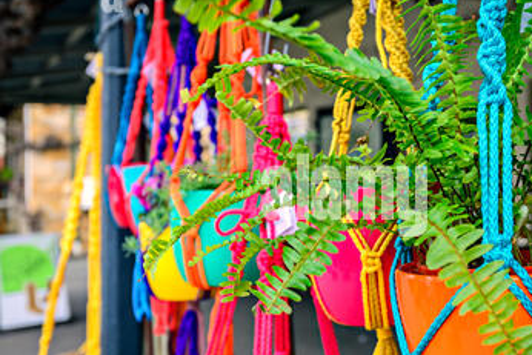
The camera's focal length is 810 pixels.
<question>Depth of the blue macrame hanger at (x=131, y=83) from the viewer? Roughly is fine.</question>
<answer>Roughly 137 centimetres</answer>
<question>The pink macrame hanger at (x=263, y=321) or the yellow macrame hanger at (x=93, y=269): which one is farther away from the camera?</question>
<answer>The yellow macrame hanger</answer>
